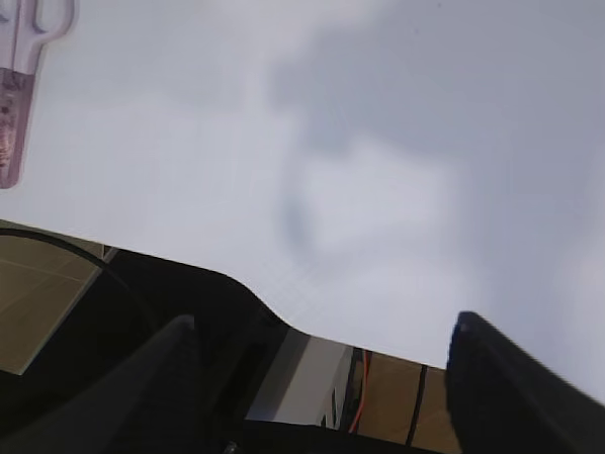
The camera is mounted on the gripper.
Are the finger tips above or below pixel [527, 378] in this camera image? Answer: Above
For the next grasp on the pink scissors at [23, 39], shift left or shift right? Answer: Left
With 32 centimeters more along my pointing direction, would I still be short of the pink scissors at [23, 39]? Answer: No
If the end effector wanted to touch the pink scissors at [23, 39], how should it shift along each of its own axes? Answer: 15.7 centimeters left, 5.2 centimeters up and 19.3 centimeters forward
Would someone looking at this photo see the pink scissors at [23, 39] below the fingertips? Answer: No
